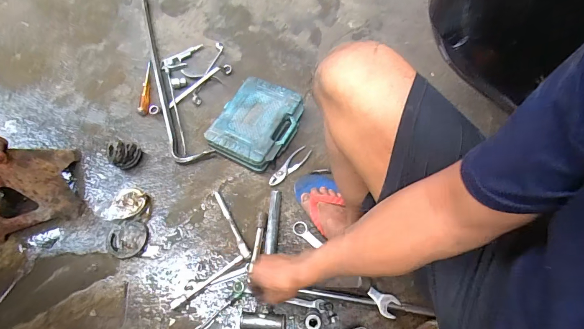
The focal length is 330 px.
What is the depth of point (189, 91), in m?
0.952
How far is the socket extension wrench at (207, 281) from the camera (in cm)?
71.1
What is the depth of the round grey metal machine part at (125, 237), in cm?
74.9
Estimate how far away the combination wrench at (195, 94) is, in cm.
98.9
